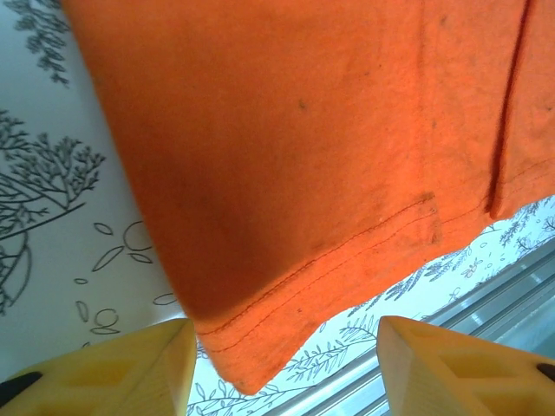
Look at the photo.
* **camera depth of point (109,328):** 94 millimeters
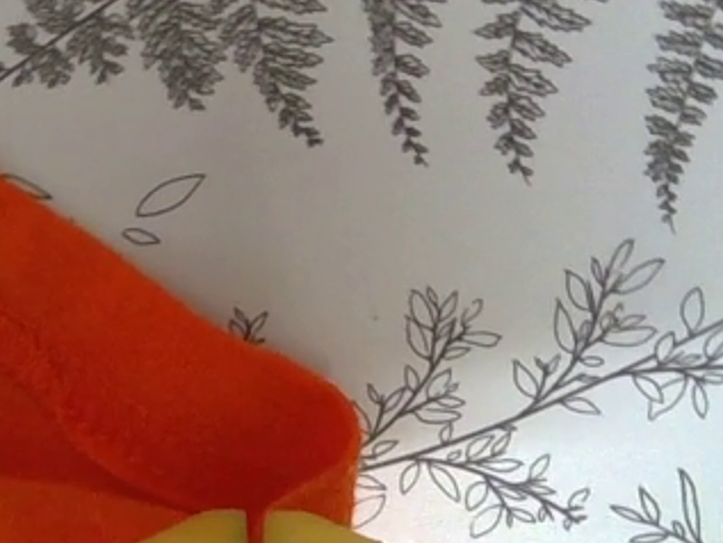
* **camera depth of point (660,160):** 110 millimeters
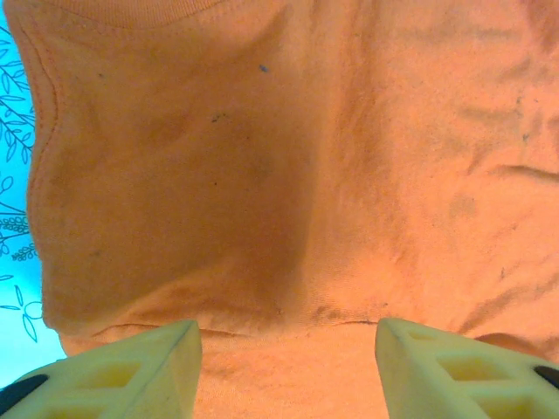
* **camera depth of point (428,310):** 165 millimeters
